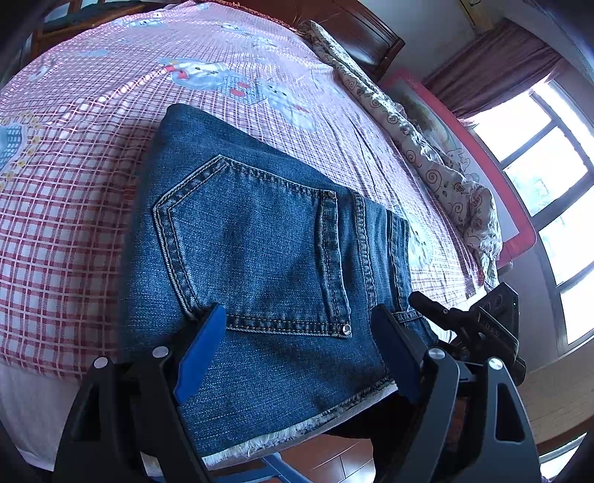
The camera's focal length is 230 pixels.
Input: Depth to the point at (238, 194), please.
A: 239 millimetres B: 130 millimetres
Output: B
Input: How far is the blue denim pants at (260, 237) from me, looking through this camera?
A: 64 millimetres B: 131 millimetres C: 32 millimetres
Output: B
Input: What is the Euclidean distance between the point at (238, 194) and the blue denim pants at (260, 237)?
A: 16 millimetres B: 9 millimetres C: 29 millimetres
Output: C
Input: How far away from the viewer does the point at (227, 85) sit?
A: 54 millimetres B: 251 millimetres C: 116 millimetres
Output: B
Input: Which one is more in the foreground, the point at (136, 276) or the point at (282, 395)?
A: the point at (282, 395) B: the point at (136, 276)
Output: B
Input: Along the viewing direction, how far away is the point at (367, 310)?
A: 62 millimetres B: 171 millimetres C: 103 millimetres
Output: B
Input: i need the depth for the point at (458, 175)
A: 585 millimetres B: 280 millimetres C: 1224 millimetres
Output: A
